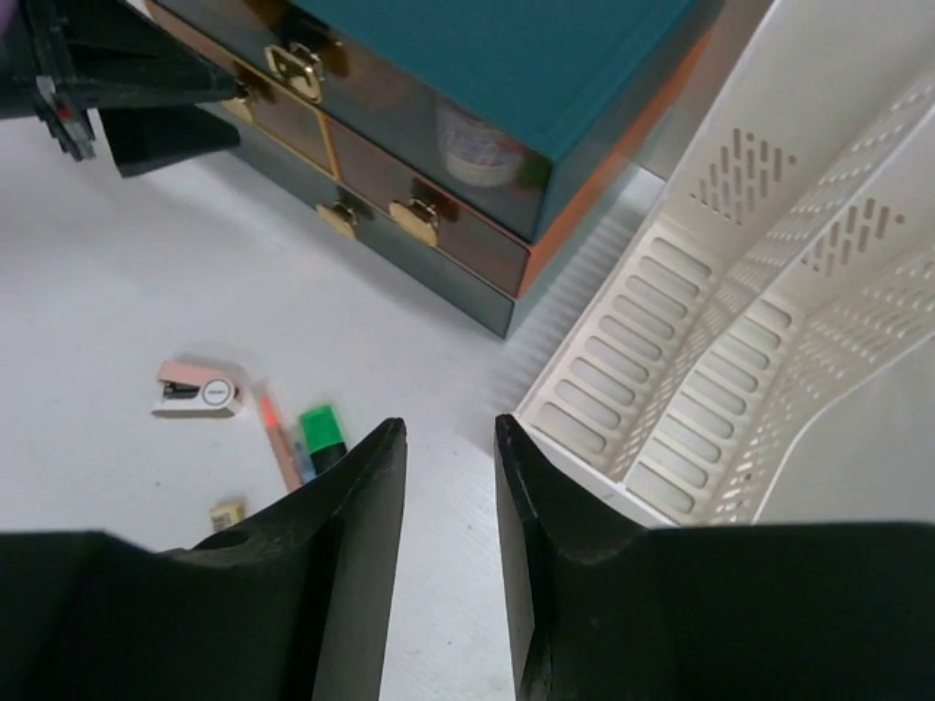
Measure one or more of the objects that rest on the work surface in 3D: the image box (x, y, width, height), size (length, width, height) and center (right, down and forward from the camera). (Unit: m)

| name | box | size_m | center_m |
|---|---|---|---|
| pink stapler | [152, 361, 91, 57] | [0.064, 0.039, 0.026] | [-0.207, 0.032, 0.446] |

